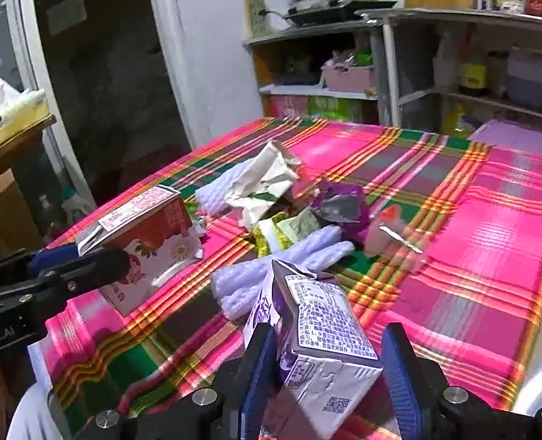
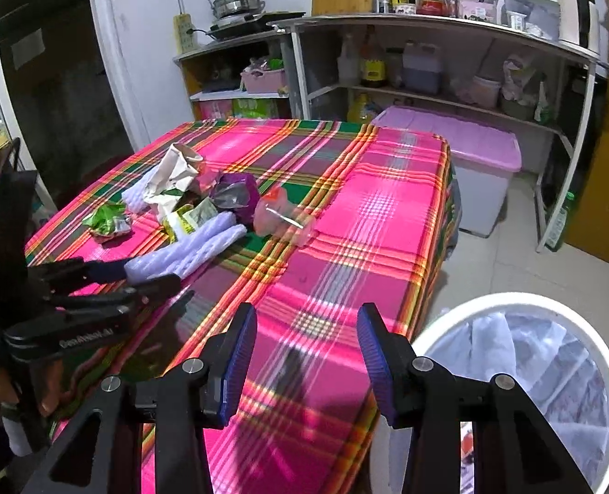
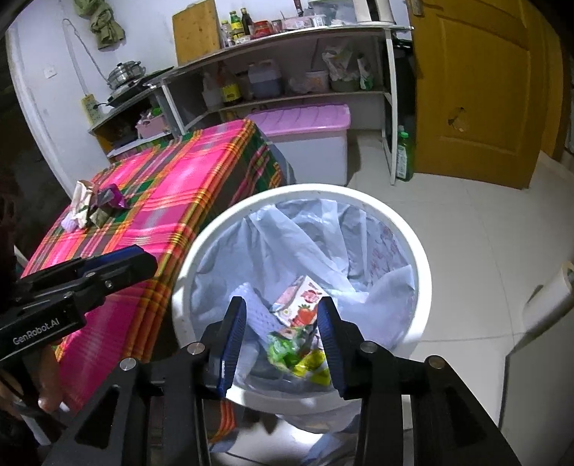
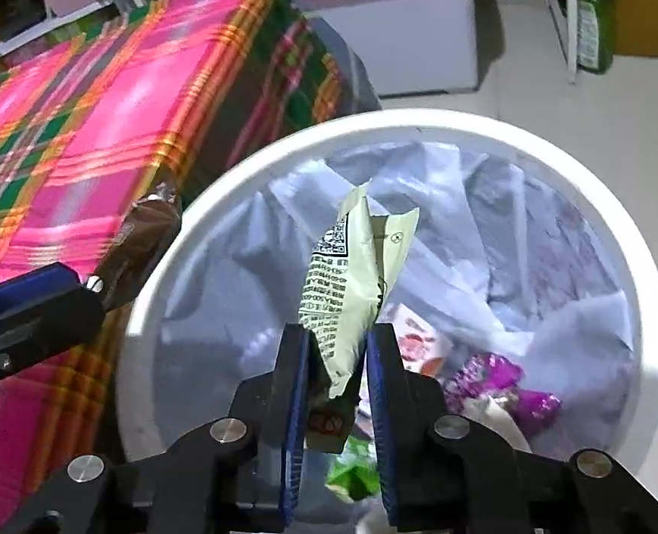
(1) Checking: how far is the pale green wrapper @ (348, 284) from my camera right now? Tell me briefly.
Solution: 13.8 centimeters from the camera.
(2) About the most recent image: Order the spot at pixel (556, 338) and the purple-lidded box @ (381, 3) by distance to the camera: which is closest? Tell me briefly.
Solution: The spot at pixel (556, 338).
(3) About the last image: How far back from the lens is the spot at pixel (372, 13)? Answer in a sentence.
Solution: The camera is 82.4 centimeters from the spot at pixel (372, 13).
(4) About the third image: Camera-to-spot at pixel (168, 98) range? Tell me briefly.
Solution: 89.8 centimeters from the camera.
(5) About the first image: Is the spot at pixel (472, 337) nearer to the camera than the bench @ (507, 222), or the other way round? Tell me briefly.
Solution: The spot at pixel (472, 337), it seems.
